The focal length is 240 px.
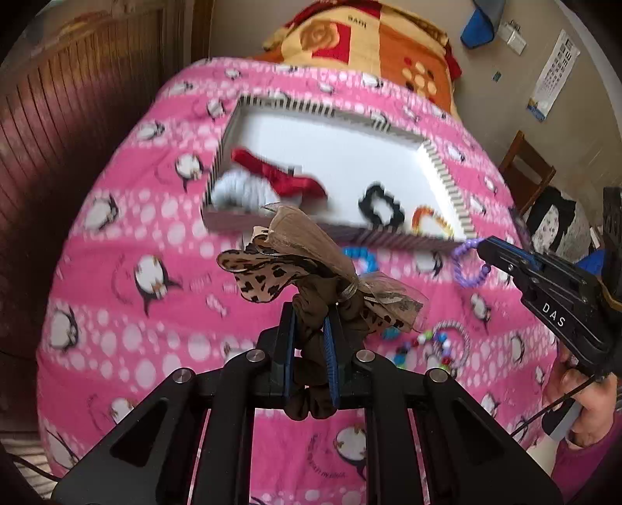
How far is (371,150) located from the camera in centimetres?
34.2

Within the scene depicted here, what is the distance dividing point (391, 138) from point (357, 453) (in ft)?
1.46

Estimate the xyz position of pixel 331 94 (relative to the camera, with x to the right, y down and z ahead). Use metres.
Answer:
(0.045, -0.307, 0.386)

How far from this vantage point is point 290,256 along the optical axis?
4.76 inches

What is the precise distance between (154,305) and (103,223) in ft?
0.38

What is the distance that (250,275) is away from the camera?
0.406ft

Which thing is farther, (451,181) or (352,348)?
(451,181)

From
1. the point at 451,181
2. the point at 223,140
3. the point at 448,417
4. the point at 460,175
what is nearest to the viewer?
the point at 448,417

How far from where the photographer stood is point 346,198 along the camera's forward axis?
27.9 centimetres

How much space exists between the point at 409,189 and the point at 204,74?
1.417 feet

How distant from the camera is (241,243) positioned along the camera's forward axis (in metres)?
0.22

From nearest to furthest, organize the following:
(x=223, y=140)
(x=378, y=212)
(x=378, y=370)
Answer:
(x=378, y=370)
(x=223, y=140)
(x=378, y=212)

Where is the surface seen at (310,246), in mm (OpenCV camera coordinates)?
(2, -4, 118)

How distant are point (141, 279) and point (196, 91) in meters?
0.33

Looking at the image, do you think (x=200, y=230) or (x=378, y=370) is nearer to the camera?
(x=378, y=370)

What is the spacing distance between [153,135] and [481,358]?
0.52 m

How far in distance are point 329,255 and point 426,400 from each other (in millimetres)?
83

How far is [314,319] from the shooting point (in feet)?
0.37

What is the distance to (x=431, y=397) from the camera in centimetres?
5.6

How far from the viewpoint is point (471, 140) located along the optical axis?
0.49m

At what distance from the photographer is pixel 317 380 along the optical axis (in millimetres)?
109

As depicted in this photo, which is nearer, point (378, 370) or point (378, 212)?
point (378, 370)

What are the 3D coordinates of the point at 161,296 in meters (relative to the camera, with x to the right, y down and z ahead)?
(-0.127, 0.036, 0.178)
